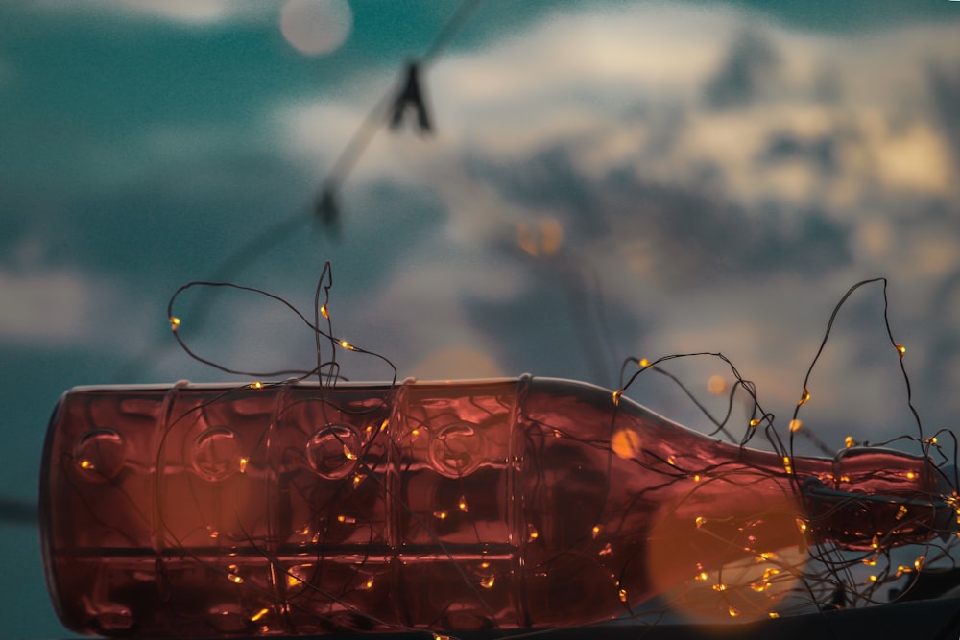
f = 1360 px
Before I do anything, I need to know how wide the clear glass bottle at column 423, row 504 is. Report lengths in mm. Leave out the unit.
74
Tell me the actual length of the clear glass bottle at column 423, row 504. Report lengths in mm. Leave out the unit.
275
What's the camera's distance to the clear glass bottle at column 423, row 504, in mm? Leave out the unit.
409
